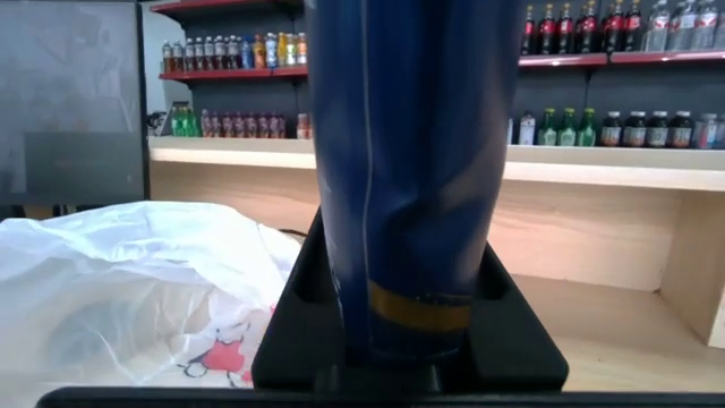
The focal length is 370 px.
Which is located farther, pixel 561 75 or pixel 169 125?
pixel 169 125

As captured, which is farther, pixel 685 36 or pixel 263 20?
pixel 263 20

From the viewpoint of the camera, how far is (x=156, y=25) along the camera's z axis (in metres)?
2.13

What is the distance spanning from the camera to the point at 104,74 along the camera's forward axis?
52.4cm

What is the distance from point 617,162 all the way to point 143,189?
59.9 centimetres

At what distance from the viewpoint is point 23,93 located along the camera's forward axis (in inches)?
20.94

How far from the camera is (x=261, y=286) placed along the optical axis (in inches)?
14.18

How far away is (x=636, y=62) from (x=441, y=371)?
1.95 m

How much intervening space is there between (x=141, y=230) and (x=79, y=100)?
0.31m

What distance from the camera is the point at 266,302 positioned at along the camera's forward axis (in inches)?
14.28

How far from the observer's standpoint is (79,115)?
0.53 metres

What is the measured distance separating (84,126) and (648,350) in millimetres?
751

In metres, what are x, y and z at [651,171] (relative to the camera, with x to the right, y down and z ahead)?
(0.279, -0.031, 0.347)

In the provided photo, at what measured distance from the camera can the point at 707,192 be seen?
37.2 centimetres

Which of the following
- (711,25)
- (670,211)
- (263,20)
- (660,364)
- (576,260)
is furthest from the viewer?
(263,20)

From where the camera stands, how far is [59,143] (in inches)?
21.09

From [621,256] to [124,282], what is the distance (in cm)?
58.2

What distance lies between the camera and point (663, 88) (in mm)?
1537

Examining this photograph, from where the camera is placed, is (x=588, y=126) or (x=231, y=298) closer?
(x=231, y=298)

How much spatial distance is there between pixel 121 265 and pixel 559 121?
1.80 m

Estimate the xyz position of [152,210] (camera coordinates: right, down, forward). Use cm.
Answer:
(-20.2, 0.6, 36.0)

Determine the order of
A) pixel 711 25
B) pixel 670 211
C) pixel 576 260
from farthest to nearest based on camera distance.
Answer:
pixel 711 25, pixel 576 260, pixel 670 211

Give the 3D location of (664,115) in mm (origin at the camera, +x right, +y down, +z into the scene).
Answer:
(1196, -349, 1425)
